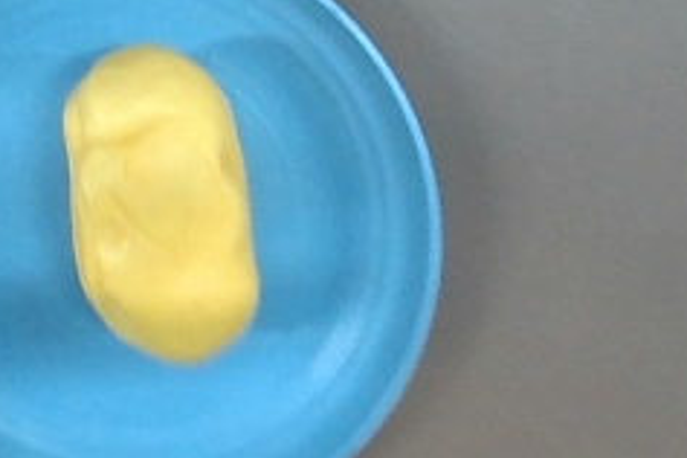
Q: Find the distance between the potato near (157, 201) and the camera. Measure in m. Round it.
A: 0.31 meters
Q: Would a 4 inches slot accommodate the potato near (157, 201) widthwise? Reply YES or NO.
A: YES
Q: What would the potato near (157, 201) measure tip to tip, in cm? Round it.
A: 9 centimeters
